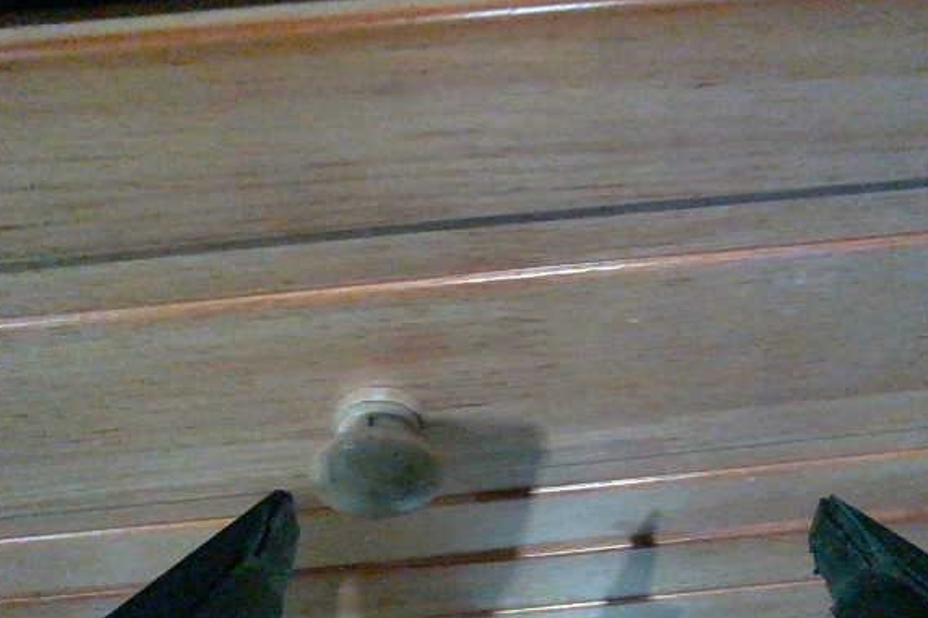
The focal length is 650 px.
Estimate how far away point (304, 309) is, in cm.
10.0
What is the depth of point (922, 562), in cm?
8.3
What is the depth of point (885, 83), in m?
0.080
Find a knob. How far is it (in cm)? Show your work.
Pixel: (377, 471)
Opposite edges: (349, 395), (394, 515)
Size in the image = √((394 - 349)² + (515 - 395)²) = 128 px
Physical size ≈ 2.4 cm
Depth = focal length × physical size / size in the image = 650 × 2.4 / 128 = 12.2 cm
